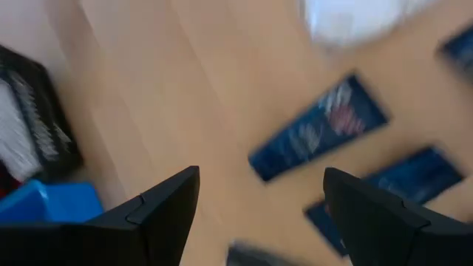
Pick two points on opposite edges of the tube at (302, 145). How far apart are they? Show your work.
Real size ≈ 10.1 cm
Endpoints: (260, 177), (370, 96)
Apparent size = √((370 - 260)² + (177 - 96)²) = 137 px
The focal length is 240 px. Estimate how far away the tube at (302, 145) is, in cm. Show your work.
Distance from the camera = focal length × real size / apparent size = 240 × 10.1 / 137 = 17.7 cm
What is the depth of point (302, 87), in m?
0.19
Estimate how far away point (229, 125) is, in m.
0.22
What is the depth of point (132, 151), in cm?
25.2
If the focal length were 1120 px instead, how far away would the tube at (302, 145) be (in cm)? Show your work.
Distance from the camera = focal length × real size / apparent size = 1120 × 10.1 / 137 = 82.6 cm
